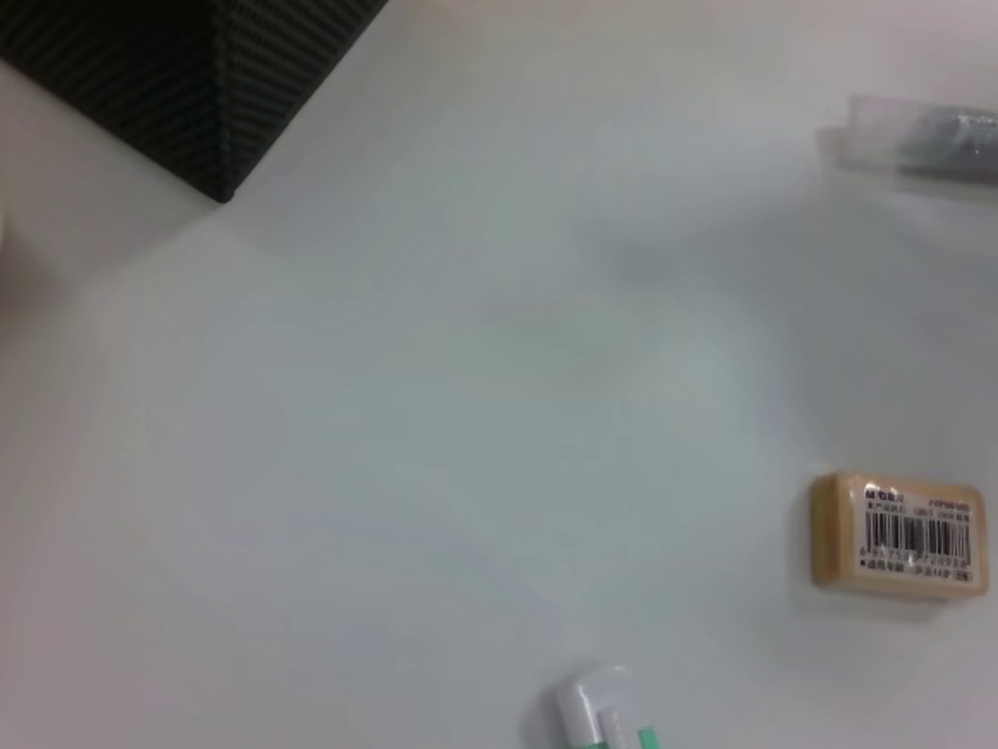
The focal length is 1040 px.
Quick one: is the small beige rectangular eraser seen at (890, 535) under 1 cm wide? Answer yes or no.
no
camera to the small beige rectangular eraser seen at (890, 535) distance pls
0.207 m
